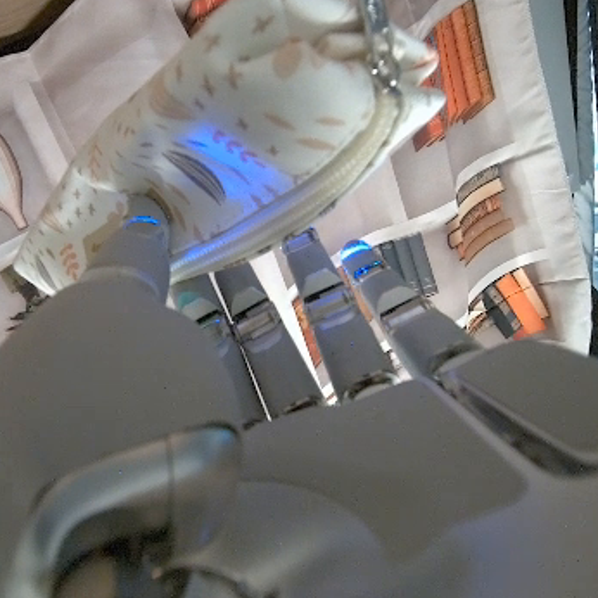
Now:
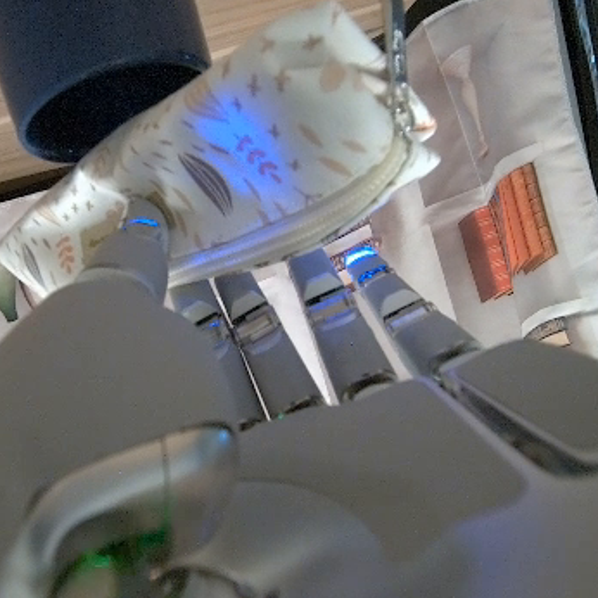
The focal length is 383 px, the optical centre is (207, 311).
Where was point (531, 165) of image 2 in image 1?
[472, 1]
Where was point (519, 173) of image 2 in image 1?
[460, 13]
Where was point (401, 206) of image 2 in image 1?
hidden
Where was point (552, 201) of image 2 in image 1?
[491, 41]
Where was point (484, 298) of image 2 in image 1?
[418, 146]
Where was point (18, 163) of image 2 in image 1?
out of view
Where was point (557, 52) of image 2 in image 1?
out of view
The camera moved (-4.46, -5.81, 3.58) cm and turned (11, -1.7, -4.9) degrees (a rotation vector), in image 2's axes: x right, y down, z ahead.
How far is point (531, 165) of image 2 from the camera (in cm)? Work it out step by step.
In image 1: (472, 1)
Lens distortion: small, but non-square pixels can throw off triangulation
Depth by eye ≈ 50.6 cm
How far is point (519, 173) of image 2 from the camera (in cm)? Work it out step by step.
In image 1: (460, 13)
Lens distortion: small, but non-square pixels can throw off triangulation
Depth by eye ≈ 50.7 cm
